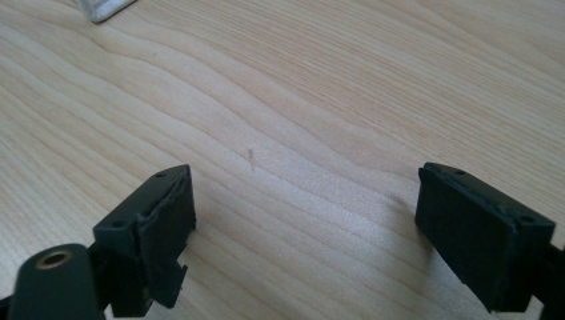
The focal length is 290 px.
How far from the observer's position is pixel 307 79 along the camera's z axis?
13.5 cm

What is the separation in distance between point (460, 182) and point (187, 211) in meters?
0.074

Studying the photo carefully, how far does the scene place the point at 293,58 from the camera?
0.466 ft

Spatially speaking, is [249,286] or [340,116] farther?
[340,116]

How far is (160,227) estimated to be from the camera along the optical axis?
0.221 ft

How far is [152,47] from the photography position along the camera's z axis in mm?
145

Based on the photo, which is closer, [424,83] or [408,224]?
[408,224]

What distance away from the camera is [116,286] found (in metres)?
0.061

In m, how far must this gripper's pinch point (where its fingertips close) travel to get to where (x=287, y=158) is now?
0.010

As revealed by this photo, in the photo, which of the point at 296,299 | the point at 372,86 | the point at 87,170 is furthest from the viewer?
the point at 372,86

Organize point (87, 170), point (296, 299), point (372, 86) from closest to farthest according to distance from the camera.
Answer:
1. point (296, 299)
2. point (87, 170)
3. point (372, 86)

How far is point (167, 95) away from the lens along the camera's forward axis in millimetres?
130

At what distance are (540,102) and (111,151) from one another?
187mm

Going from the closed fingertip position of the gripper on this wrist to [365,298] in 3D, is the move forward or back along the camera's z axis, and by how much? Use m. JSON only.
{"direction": "back", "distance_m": 0.021}

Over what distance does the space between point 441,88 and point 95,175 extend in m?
0.153

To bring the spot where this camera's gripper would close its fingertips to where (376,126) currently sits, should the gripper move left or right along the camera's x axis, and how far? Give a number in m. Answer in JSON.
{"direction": "right", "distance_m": 0.031}

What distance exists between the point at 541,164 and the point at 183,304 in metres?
0.143

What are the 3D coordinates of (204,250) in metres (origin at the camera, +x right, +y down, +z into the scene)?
(-0.026, 0.031, 0.098)

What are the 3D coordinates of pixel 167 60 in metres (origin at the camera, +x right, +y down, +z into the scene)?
(-0.056, -0.048, 0.141)

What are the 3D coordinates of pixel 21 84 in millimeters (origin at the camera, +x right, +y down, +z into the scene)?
(-120, -35, 133)

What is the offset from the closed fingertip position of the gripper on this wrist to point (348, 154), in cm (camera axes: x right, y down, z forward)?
(1.8, -0.9, 0.4)

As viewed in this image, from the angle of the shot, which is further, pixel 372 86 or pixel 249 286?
pixel 372 86

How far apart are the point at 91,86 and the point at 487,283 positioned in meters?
0.163

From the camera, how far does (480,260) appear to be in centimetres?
6.5

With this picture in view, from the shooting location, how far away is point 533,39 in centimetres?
14.9

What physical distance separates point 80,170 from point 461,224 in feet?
0.427

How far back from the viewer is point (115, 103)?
128 mm
